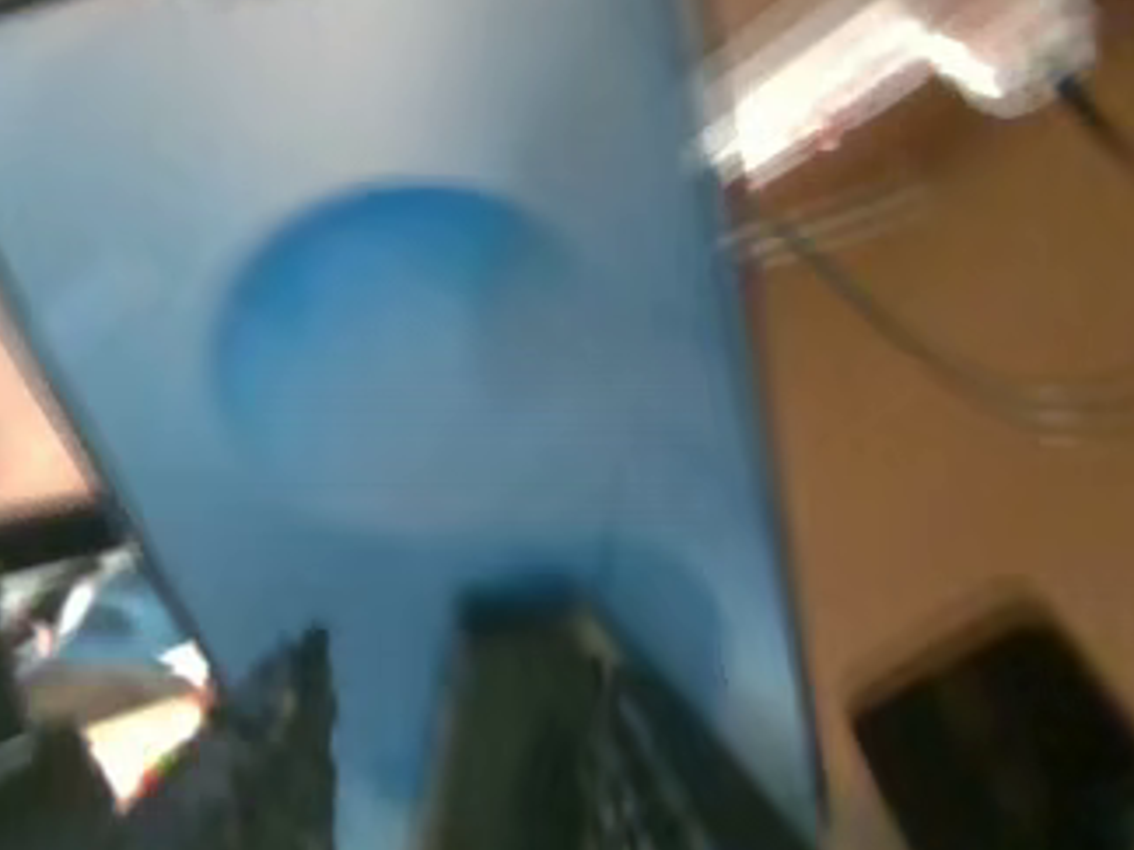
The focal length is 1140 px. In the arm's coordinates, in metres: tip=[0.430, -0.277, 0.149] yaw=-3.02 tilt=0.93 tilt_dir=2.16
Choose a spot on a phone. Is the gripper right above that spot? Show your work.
Phone: at (295, 400)
Where the gripper would land: (363, 517)
Error right in the picture ≈ 0.000 m
Error up in the picture ≈ 0.004 m
Picture right, in the arm's axes = (cos(yaw), sin(yaw)) = (cos(-3.02), sin(-3.02)) = (-0.993, -0.121)
Picture up, in the arm's axes = (-sin(yaw), cos(yaw)) = (0.121, -0.993)
Move = error right × picture right + error up × picture up = 0.000 × (-0.993, -0.121) + 0.004 × (0.121, -0.993) = (0.000, -0.004) m
Goal = tip + move = (0.430, -0.277) + (0.000, -0.004) = (0.430, -0.281) m
Distance to move = √(0.000² + (-0.004)²) = 0.004 m
Lined up (within 0.02 m)? 0.004 < 0.02, so yes
